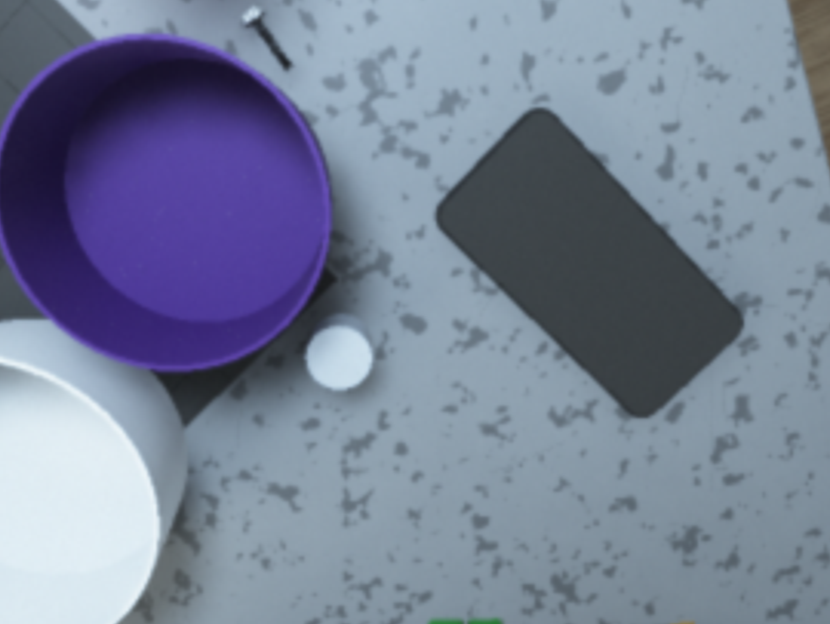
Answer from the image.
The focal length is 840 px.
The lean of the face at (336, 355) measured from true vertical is 90°.
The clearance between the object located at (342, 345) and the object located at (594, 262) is 2 in.
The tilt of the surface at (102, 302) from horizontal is 87°.
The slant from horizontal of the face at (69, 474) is 0°.
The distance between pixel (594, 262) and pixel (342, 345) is 5 in.
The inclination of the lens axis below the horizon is 77°.
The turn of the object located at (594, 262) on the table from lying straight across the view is 44°.
